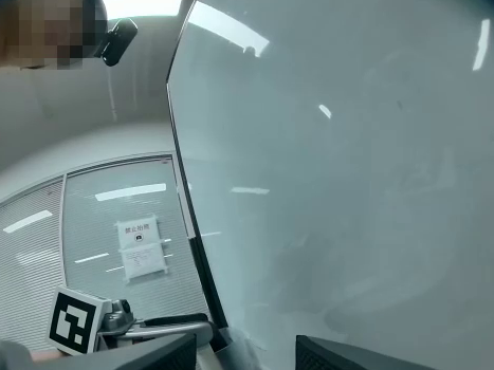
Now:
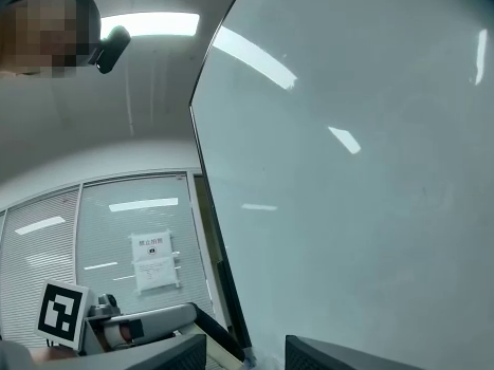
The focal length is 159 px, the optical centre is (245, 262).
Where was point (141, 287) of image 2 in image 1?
[129, 274]
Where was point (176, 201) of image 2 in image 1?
[163, 186]
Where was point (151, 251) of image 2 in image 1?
[138, 237]
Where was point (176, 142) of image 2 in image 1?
[160, 124]
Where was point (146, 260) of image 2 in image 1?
[133, 247]
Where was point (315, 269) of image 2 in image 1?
[278, 236]
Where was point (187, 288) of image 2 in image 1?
[177, 274]
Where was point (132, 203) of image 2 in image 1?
[117, 190]
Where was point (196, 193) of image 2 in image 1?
[181, 177]
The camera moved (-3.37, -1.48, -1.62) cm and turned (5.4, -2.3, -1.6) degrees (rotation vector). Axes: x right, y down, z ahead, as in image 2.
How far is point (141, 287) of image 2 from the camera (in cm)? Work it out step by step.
Same point in image 1: (129, 274)
Lens distortion: too large to triangulate
Depth by eye ≈ 106.4 cm
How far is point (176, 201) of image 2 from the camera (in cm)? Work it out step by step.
Same point in image 1: (163, 186)
Lens distortion: too large to triangulate
Depth by eye ≈ 134.9 cm
